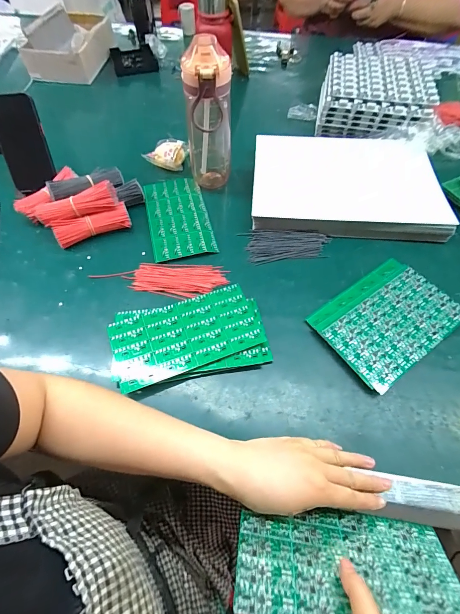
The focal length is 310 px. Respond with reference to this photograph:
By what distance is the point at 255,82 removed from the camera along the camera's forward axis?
80.3cm

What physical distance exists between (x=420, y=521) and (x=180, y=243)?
467 millimetres

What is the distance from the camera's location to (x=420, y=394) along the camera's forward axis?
38.8 centimetres

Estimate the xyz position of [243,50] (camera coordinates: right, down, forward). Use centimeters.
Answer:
(3.3, -63.8, 77.1)

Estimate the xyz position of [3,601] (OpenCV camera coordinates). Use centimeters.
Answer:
(-11.0, 14.2, 15.0)

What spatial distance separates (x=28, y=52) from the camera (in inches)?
29.47

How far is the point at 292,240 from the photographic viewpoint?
20.28 inches

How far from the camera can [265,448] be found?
318 millimetres

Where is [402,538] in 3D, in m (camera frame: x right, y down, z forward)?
(0.165, 0.222, 0.297)

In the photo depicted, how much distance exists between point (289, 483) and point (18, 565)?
0.213m

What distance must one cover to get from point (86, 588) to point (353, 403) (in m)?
0.317

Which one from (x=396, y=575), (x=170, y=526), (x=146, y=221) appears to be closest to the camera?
(x=396, y=575)

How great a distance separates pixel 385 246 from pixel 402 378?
0.229m

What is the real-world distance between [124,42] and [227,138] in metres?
0.713

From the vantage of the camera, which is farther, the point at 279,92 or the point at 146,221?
the point at 279,92

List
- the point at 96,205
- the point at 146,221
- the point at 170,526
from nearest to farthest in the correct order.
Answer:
the point at 170,526 → the point at 96,205 → the point at 146,221

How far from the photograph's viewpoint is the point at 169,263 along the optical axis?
494 millimetres

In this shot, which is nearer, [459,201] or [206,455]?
[206,455]

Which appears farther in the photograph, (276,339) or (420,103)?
(420,103)

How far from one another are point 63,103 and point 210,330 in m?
0.843

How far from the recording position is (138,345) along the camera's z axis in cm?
40.4

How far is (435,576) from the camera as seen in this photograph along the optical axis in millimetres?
268

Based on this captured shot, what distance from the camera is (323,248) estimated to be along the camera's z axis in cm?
51.3
